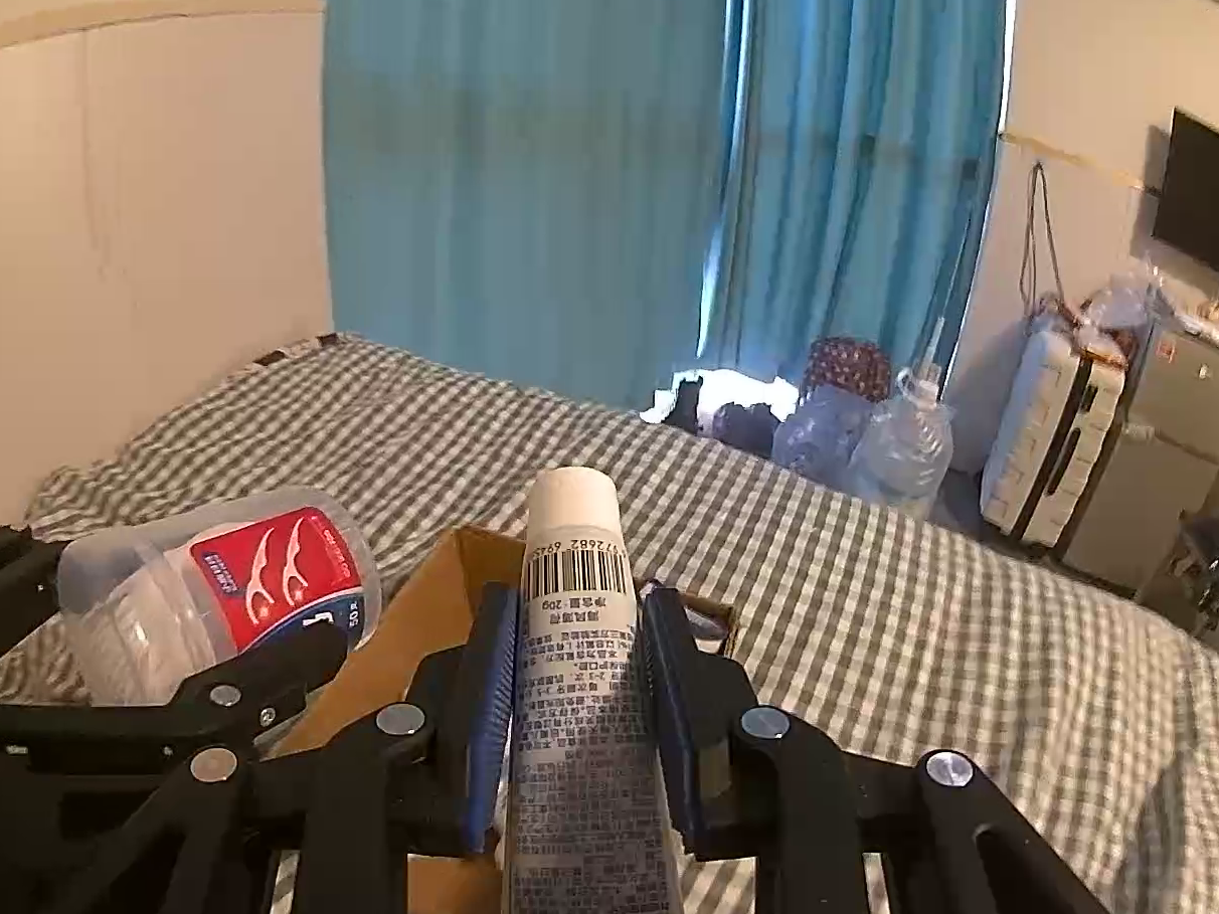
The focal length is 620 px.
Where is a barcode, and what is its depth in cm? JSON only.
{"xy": [556, 568], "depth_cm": 11.9}
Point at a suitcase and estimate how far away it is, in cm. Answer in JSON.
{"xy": [1064, 391], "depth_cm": 125.2}
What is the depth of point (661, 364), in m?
2.043
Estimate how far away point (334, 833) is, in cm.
5.5
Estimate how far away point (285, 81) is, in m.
0.615
